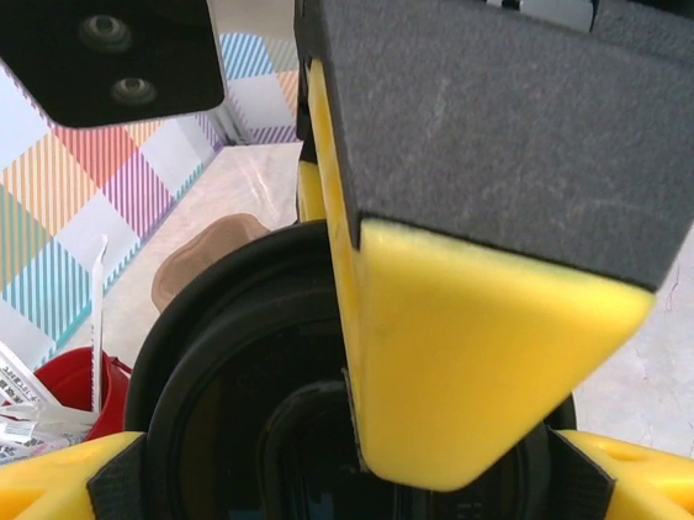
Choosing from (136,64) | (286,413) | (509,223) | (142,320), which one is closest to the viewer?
(509,223)

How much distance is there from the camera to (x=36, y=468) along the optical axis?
0.238ft

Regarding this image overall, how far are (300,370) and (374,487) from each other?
0.079 feet

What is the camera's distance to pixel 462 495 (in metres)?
0.083

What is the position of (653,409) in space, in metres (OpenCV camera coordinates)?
(0.205, 0.100, 0.318)

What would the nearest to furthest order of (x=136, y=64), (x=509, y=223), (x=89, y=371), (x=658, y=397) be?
(x=509, y=223)
(x=136, y=64)
(x=658, y=397)
(x=89, y=371)

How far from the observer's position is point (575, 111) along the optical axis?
0.057m

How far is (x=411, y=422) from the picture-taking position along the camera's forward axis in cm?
6.1

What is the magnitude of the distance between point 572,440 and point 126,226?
2.194 ft

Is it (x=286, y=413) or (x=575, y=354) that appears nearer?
(x=575, y=354)

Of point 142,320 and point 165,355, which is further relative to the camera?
point 142,320

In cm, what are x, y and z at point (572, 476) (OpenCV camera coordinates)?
(3.8, 3.6, 8.0)

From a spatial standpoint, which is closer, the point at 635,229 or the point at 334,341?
the point at 635,229

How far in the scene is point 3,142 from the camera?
0.512 metres

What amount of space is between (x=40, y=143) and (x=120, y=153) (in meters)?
0.109

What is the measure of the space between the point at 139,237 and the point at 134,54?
62.6cm

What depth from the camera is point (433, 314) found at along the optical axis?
5.3cm

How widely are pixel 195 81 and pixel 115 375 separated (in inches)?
10.92

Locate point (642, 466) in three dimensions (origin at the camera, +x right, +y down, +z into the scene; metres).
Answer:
(0.045, 0.031, 0.072)

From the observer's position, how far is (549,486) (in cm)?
8.6

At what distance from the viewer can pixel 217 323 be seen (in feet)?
0.263

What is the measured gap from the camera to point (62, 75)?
9.9 centimetres
